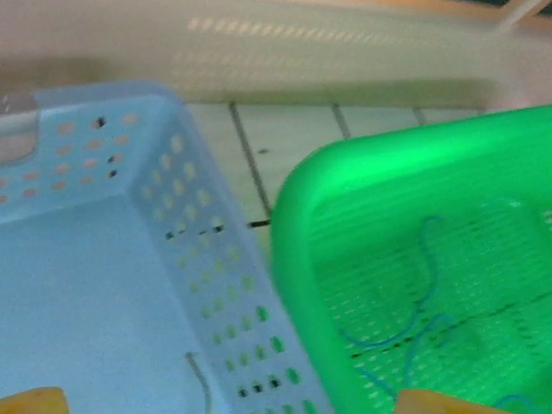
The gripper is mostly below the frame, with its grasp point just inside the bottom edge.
How far must the fingertips go to be at the blue basket at (85, 261)? Answer in a sentence.
Answer:
Right now, the blue basket at (85, 261) is 17.6 centimeters from the gripper tips.
The green plastic basket at (438, 247) is on the left or the right of the end effector? Answer in a sentence.
Answer:
The green plastic basket at (438, 247) is positioned to the gripper's right.
What advance is still needed to bring the fingertips level with the green plastic basket at (438, 247)? Answer in a sentence.
Answer:
In the pointing direction, the distance still to close between the jaws and the green plastic basket at (438, 247) is 25.3 centimeters.
